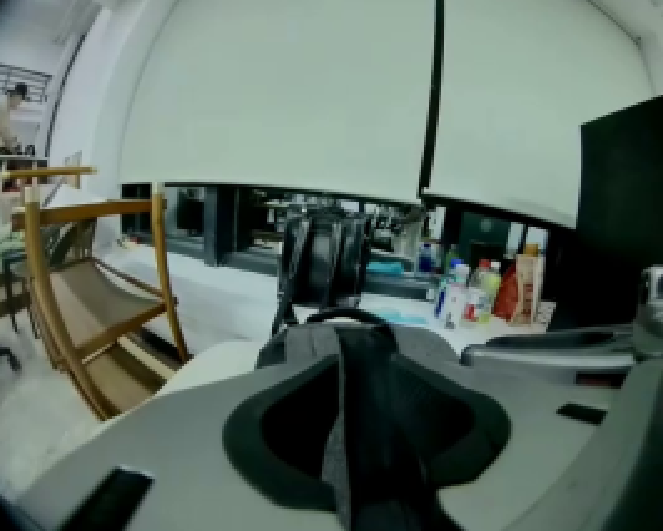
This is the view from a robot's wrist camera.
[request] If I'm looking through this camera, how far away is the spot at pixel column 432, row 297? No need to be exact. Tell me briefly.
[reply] Approximately 27 inches.
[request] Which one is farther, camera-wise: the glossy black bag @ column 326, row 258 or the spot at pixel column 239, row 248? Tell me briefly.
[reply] The farther one is the spot at pixel column 239, row 248.
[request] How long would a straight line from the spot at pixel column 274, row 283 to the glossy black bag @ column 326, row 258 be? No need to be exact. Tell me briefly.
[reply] About 12 inches, straight-line.
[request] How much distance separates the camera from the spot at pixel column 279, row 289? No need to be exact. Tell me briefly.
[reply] About 26 inches.
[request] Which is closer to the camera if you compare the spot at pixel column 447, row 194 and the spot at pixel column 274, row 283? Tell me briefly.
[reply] Closer: the spot at pixel column 447, row 194
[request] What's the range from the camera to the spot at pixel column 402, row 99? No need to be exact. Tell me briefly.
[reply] 19 inches, roughly.
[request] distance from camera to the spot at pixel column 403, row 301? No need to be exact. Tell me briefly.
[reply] Estimated at 27 inches.
